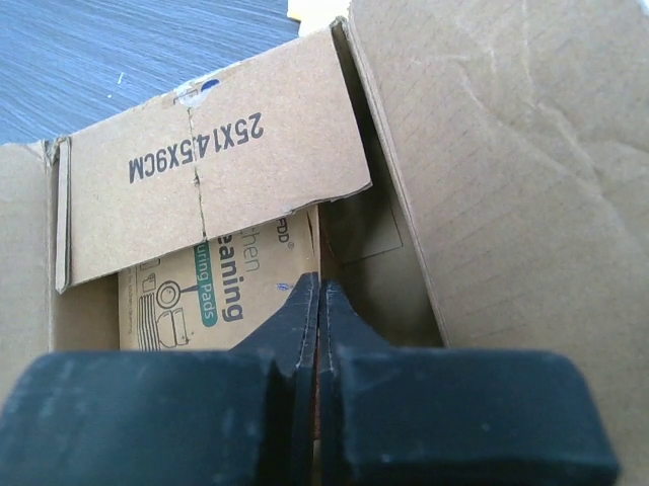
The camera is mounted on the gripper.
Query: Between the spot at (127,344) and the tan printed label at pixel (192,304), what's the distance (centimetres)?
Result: roughly 3.9 centimetres
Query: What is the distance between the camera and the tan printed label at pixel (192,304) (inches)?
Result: roughly 7.0 inches
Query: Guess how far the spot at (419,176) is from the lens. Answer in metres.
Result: roughly 0.129 metres
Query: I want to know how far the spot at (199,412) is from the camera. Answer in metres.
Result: roughly 0.031 metres
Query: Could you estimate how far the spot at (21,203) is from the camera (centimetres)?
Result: roughly 16.8 centimetres
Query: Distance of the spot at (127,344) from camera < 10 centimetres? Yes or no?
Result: no
